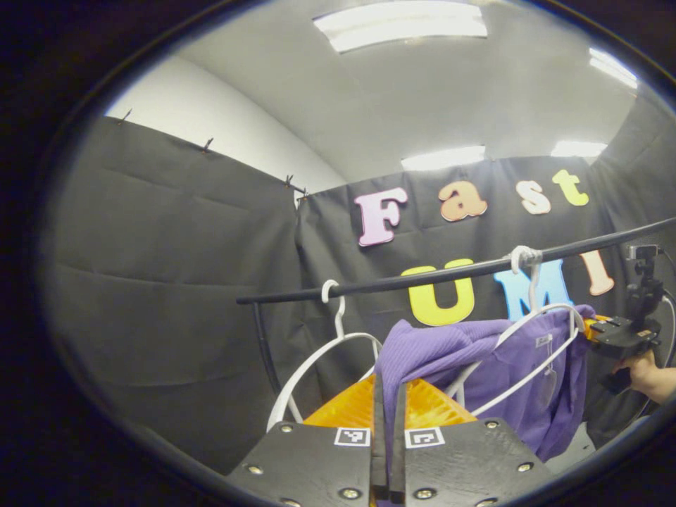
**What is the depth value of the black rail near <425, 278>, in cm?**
Around 25.2 centimeters.

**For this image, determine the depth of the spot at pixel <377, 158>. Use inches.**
Around 102.3 inches.

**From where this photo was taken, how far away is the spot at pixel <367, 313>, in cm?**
The spot at pixel <367, 313> sits about 95.4 centimeters away.

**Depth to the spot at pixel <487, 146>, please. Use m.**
About 2.157 meters.

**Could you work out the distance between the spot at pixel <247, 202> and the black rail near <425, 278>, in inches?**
It's about 39.5 inches.

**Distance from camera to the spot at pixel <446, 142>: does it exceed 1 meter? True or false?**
True.

